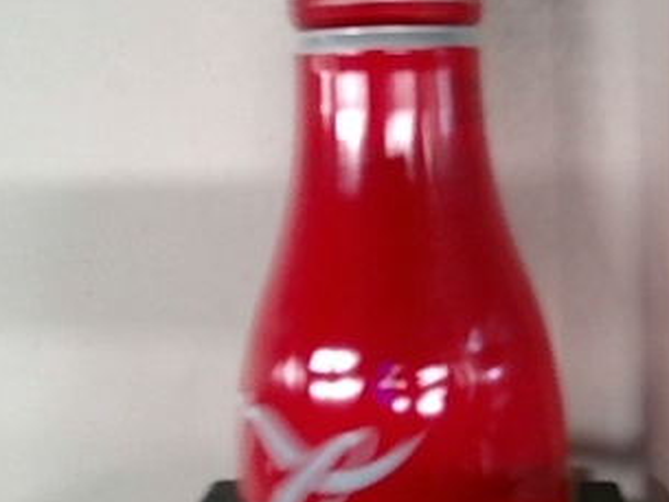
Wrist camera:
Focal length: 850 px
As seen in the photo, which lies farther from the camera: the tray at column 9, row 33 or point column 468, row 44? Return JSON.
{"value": "tray at column 9, row 33"}
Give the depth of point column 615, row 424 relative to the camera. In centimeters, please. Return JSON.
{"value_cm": 16.2}
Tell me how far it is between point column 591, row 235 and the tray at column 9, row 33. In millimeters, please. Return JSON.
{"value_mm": 134}
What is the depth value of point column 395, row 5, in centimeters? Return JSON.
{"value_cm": 11.7}
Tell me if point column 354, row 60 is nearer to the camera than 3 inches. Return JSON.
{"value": false}
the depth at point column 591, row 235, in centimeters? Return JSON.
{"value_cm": 15.9}
